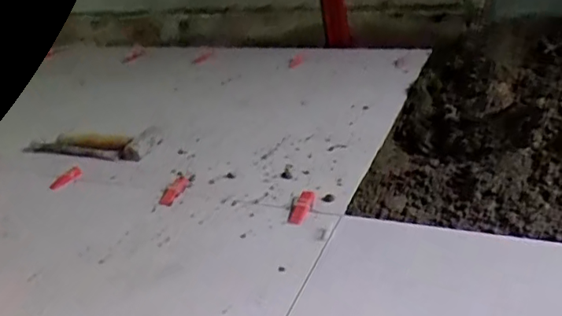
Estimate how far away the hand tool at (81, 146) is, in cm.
125.4
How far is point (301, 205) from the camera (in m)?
0.929
